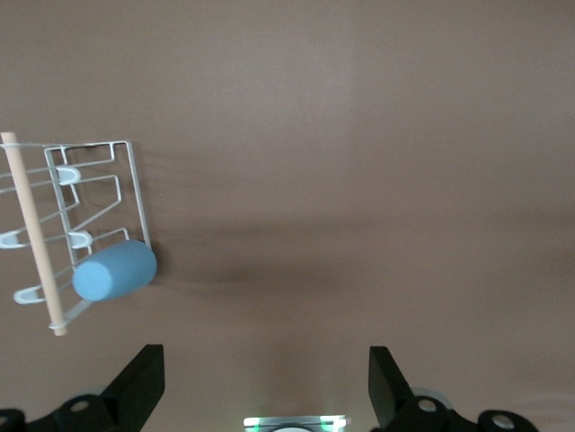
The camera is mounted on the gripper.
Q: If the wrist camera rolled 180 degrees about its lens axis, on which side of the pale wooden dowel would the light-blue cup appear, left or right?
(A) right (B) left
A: (B) left
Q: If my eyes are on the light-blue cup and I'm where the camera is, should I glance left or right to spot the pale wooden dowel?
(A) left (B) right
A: (A) left
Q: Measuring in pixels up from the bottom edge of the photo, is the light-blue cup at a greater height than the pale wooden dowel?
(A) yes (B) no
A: (B) no
